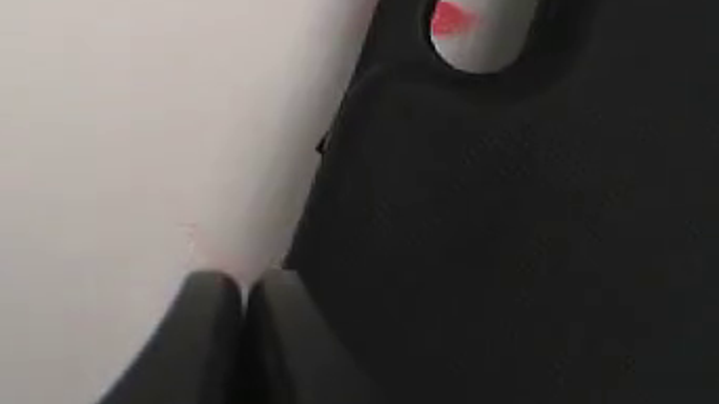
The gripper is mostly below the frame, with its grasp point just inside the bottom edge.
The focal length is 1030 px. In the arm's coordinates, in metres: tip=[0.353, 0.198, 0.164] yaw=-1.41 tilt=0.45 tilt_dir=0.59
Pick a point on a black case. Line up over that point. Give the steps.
Black case: pixel (612, 257)
Where the gripper would land: (326, 283)
Gap right in the picture ~ 0.061 m
Gap up in the picture ~ 0.008 m
Picture right, in the arm's axes = (cos(yaw), sin(yaw)) = (cos(-1.41), sin(-1.41)) = (0.160, -0.987)
Picture up, in the arm's axes = (-sin(yaw), cos(yaw)) = (0.987, 0.160)
Move = gap right * picture right + gap up * picture up = 0.061 * (0.160, -0.987) + 0.008 * (0.987, 0.160) = (0.018, -0.059) m
Target = tip + move = (0.353, 0.198) + (0.018, -0.059) = (0.371, 0.139) m
Distance to move = sqrt(0.018**2 + (-0.059)**2) = 0.062 m
Lined up to begin with (within 0.02 m)? 0.062 >= 0.02, so no
